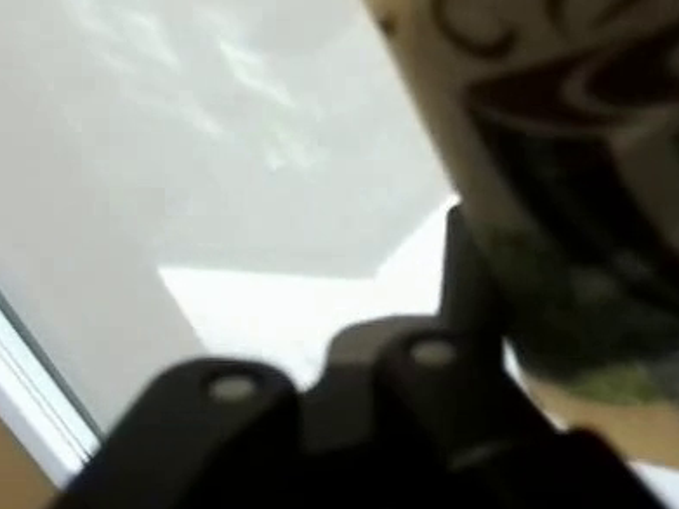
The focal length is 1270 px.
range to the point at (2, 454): 122 centimetres
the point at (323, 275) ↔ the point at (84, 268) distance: 20 centimetres
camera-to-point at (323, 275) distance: 106 centimetres
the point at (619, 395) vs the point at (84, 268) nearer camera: the point at (619, 395)
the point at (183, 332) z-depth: 112 centimetres
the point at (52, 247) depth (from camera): 109 centimetres
